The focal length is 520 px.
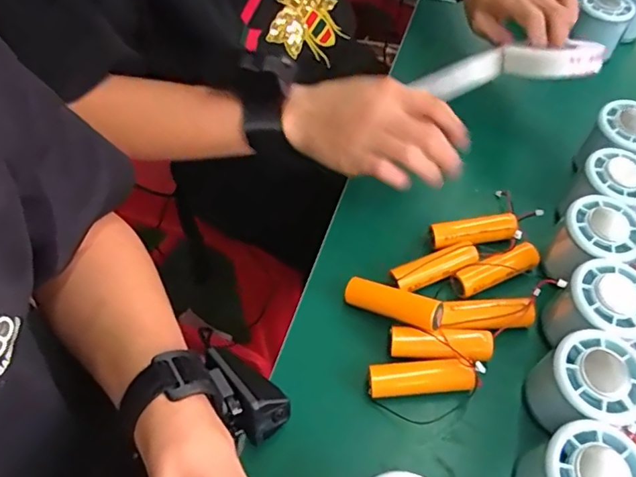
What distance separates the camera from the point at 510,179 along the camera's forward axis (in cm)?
48.5

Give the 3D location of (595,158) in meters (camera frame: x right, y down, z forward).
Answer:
(0.222, -0.063, 0.399)

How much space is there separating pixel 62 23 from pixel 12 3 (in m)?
0.033

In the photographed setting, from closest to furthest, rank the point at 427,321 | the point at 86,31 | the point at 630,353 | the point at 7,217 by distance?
the point at 7,217 → the point at 630,353 → the point at 427,321 → the point at 86,31

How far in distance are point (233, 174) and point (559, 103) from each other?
39.2cm

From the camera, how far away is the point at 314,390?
37.8 centimetres

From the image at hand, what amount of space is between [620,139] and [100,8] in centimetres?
43.9

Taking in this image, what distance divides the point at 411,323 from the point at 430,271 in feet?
0.165

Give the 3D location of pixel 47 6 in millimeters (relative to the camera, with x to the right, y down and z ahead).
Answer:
(-200, -174, 416)

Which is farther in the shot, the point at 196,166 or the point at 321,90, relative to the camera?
the point at 196,166

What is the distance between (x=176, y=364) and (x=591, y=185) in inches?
12.68

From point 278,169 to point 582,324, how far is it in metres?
0.369

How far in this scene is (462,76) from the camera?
450 mm

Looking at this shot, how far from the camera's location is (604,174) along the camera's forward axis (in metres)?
0.391

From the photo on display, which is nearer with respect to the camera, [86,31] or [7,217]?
[7,217]

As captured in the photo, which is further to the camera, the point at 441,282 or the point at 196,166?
the point at 196,166

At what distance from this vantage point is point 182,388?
0.291 meters

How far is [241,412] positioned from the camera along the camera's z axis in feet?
1.062

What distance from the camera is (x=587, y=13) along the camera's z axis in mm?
549

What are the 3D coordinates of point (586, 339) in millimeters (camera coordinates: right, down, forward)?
(167, 63, 307)

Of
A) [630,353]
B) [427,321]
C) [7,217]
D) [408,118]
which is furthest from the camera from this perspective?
[408,118]

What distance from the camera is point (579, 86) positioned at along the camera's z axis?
59.8cm

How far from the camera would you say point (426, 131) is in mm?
393
